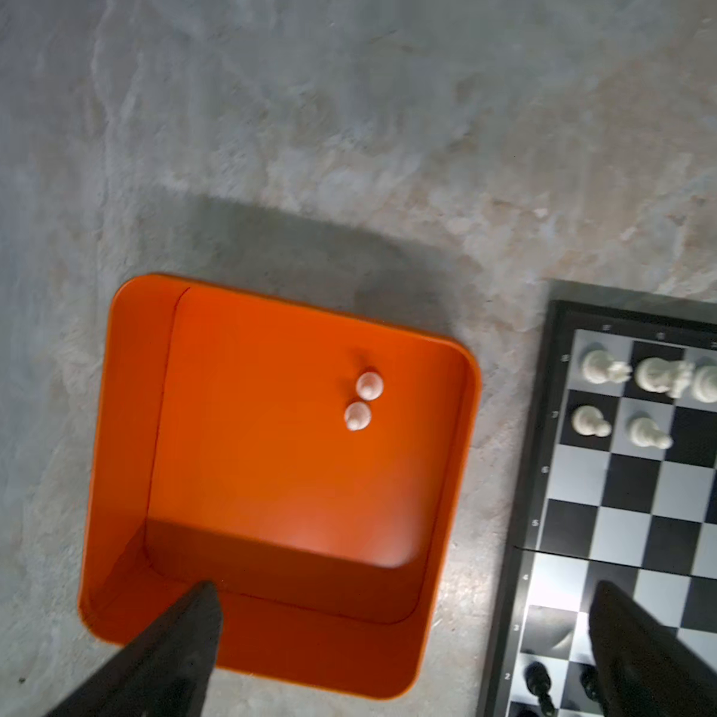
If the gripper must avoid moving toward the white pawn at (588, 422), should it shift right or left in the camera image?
Left
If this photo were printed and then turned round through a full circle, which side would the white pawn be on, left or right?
Right
